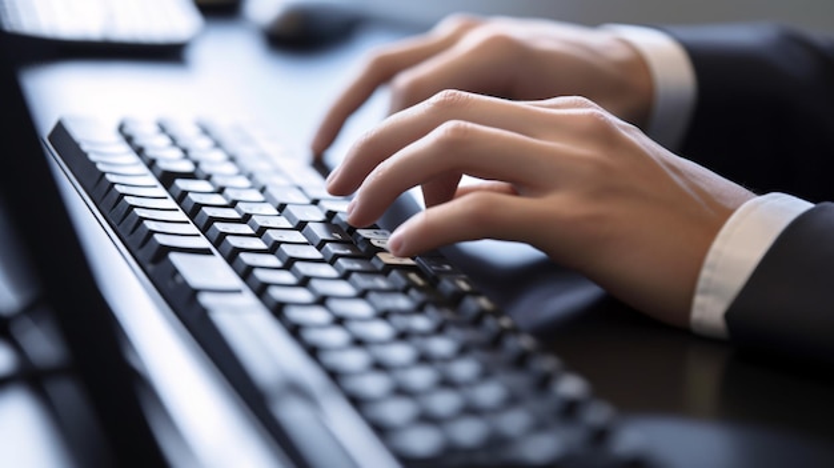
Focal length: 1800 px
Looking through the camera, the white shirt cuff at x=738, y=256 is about 83.1 cm away.
